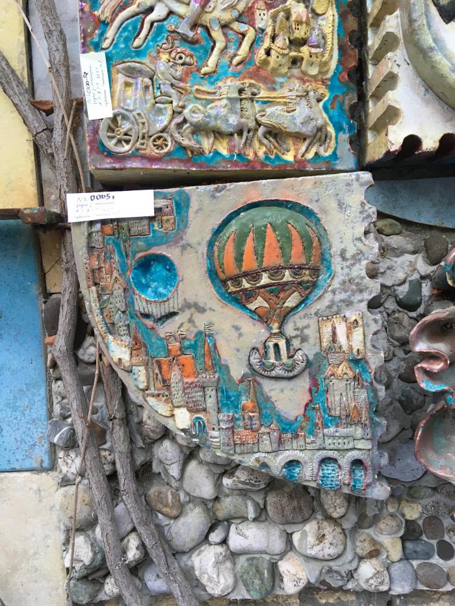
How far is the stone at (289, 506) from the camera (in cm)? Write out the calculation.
Opposite edges: (265, 503), (313, 503)
True size: about 7.8 cm
Size in the image = 313 - 265 = 48 px
Focal length: about 510 px
Distance from the camera = focal length * true size / size in the image = 510 * 7.8 / 48 = 82.9 cm
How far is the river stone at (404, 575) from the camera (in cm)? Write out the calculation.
Opposite edges: (402, 559), (402, 594)
True size: about 6.0 cm
Size in the image = 594 - 559 = 35 px
Distance from the camera = focal length * true size / size in the image = 510 * 6.0 / 35 = 87.4 cm
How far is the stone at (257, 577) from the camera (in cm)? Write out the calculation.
Opposite edges: (257, 556), (257, 599)
True size: about 7.4 cm
Size in the image = 599 - 556 = 43 px
Distance from the camera = focal length * true size / size in the image = 510 * 7.4 / 43 = 87.8 cm
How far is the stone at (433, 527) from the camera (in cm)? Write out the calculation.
Opposite edges: (433, 515), (433, 540)
True size: about 4.0 cm
Size in the image = 540 - 515 = 25 px
Distance from the camera = focal length * true size / size in the image = 510 * 4.0 / 25 = 81.6 cm
